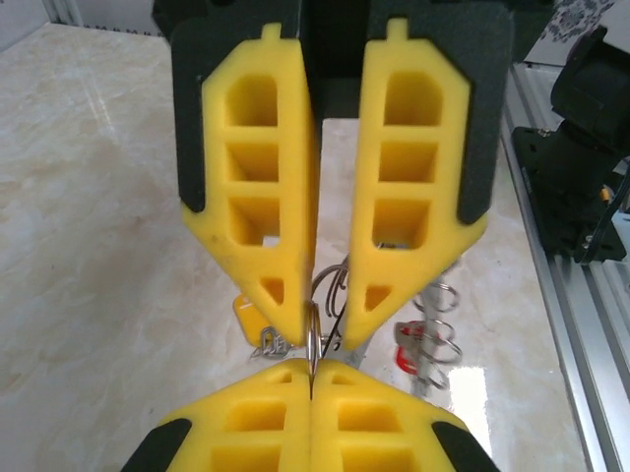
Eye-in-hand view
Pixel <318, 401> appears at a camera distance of 71 mm.
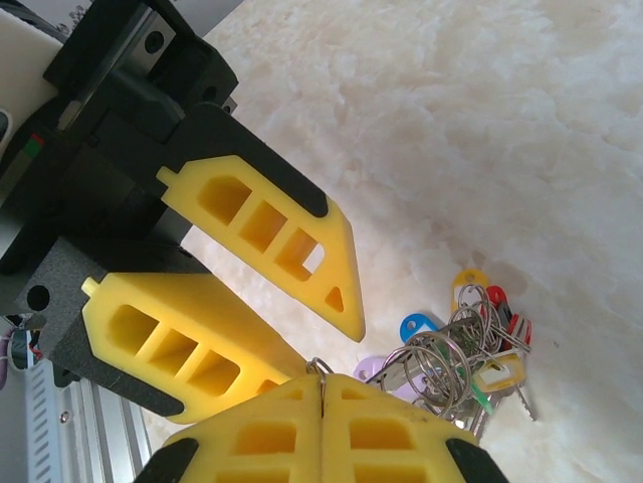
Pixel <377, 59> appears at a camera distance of 377 mm.
